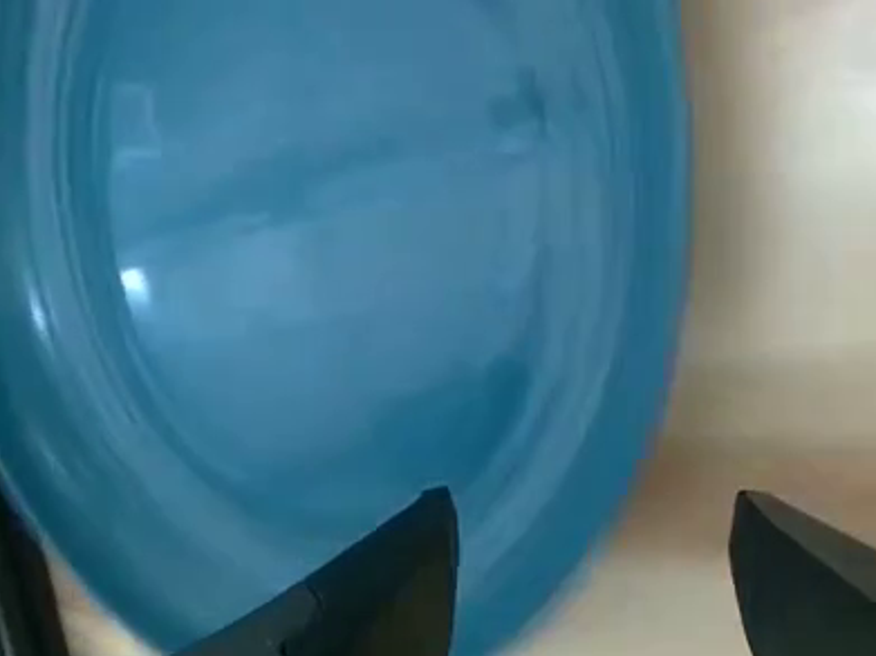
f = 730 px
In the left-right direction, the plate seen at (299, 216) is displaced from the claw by 3 inches to the left.
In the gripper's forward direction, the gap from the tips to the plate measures 4 inches.
